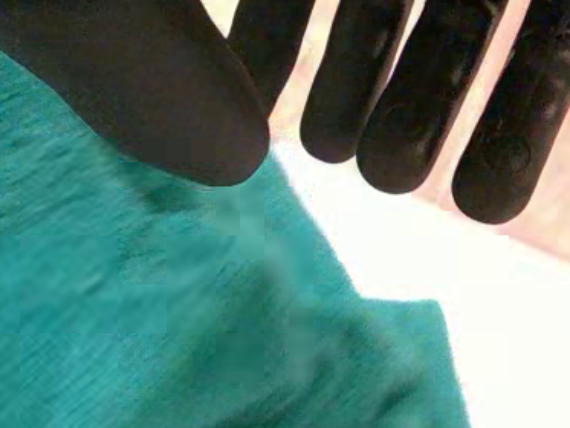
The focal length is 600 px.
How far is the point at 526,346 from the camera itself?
0.463 meters

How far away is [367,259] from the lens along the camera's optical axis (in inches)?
21.08

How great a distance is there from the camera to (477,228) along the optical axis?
2.057ft

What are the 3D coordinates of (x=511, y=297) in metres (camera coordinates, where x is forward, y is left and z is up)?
(0.520, -0.198, -0.073)

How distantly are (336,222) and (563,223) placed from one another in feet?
0.748

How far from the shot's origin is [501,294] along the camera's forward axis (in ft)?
1.714

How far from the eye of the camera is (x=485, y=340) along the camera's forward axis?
0.461 m

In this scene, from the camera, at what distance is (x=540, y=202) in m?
0.598

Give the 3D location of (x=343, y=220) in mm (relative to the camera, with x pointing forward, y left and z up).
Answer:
(586, -57, -7)

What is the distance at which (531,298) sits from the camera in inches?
20.54

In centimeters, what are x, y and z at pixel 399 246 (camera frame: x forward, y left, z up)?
(56.6, -10.8, -3.1)

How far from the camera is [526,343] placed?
0.465 m

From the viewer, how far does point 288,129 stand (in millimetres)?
741
